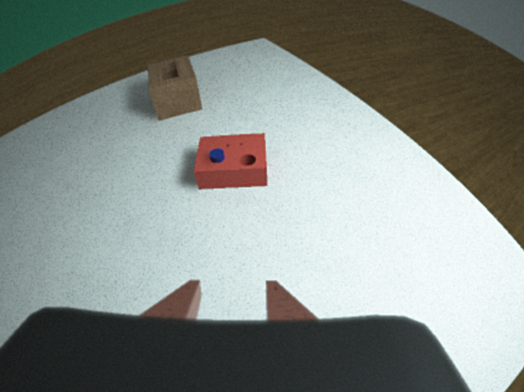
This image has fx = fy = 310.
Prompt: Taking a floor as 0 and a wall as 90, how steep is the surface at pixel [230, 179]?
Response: 90 deg

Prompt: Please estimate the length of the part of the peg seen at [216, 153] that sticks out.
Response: 1.0 cm

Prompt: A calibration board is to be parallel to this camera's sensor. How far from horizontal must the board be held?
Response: 41 deg

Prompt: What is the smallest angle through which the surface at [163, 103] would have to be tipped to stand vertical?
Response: 0 deg

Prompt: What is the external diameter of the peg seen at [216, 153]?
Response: 2.2 cm

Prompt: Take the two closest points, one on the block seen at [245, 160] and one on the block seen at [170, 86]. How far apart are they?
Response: 14.3 cm

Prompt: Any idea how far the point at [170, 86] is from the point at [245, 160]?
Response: 23.3 cm

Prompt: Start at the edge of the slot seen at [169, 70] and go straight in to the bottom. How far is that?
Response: 2.1 cm

